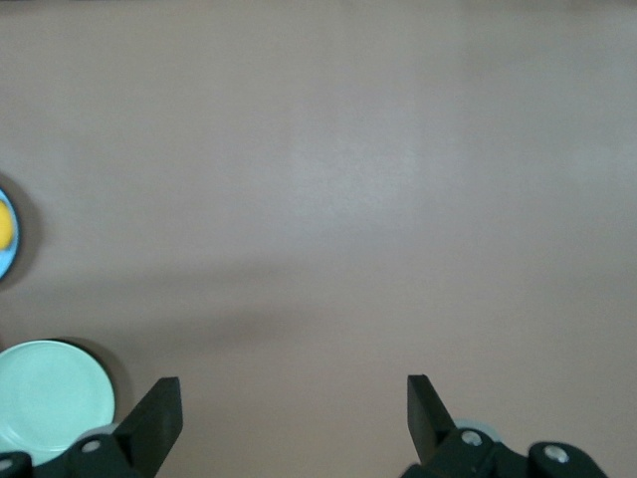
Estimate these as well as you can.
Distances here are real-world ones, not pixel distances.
> How much distance lies between the spot at pixel (520,412) and the spot at pixel (202,121), point to point?
roughly 70.6 cm
> depth from camera for the spot at pixel (504,288)
About 63.3 cm.
> Tell me if the spot at pixel (617,306) is beyond 30 cm from the camera. True or false?
true
> Can you tell how far the spot at pixel (97,407) is from the camera?
I'd say 58.9 cm.
> Distance of the spot at pixel (520,412) from the lens?
It's 65.1 cm away.
